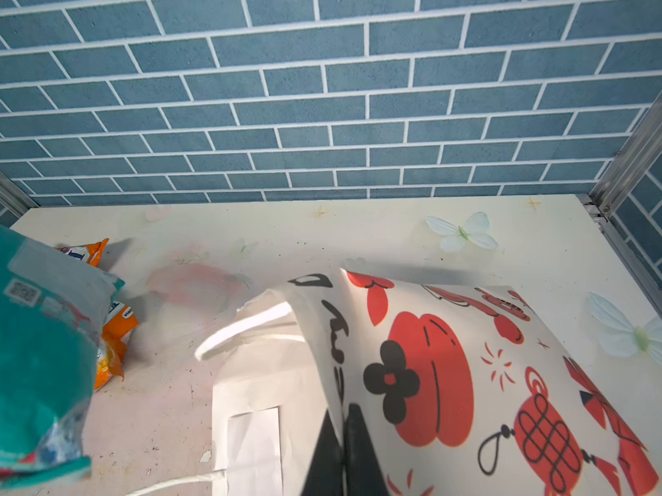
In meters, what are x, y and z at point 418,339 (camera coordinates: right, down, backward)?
(0.045, 0.044, -0.139)

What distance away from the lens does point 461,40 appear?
37.1cm

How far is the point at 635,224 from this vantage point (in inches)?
18.01

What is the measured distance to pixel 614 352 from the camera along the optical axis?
0.32 m

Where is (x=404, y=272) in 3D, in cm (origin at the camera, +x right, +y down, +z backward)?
(11.4, 3.6, -42.4)

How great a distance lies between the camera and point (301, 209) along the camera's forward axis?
0.54 m

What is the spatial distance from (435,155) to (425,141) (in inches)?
1.30

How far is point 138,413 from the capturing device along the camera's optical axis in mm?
336

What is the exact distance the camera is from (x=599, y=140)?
0.45 metres

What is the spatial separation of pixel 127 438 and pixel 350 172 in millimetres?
479

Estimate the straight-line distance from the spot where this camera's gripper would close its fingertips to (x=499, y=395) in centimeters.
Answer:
9.7

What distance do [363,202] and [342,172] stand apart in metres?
0.07

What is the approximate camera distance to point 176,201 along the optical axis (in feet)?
2.06

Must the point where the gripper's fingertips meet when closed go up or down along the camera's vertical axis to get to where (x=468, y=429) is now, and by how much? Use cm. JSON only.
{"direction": "down", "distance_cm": 2.2}

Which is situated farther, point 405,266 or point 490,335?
point 405,266

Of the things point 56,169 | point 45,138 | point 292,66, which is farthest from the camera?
point 56,169

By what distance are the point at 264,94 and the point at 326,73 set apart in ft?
0.33

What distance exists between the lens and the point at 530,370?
0.15 meters

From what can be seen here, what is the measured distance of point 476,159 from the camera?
48.6 cm

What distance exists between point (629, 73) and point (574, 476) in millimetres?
508

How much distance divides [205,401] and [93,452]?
0.414 ft

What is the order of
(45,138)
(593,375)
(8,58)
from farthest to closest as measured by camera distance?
(45,138) > (8,58) > (593,375)

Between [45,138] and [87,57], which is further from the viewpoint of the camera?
[45,138]

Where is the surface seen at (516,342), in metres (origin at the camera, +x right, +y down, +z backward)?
(0.115, 0.054, -0.167)

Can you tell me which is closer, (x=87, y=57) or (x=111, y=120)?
(x=87, y=57)

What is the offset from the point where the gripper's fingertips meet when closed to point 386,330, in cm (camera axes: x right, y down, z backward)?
(2.5, -1.7, -4.1)

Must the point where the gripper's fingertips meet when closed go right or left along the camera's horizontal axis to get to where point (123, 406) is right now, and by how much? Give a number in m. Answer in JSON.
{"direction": "left", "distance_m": 0.255}
